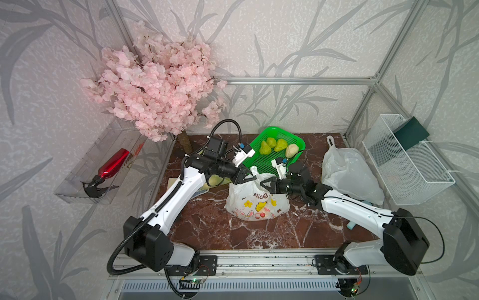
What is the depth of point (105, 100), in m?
0.640
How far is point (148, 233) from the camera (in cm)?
39.8
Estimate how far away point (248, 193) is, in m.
0.742
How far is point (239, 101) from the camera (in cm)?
108.7
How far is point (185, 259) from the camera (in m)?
0.612
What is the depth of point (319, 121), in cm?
120.1
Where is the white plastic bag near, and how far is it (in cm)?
(349, 168), 98.1 cm
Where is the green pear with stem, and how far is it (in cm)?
(264, 149), 107.1 cm
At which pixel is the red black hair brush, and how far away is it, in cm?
(92, 188), 59.6 cm
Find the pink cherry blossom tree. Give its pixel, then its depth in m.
(163, 87), 0.732 m
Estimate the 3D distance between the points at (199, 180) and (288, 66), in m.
0.735
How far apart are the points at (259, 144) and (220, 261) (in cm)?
63.2
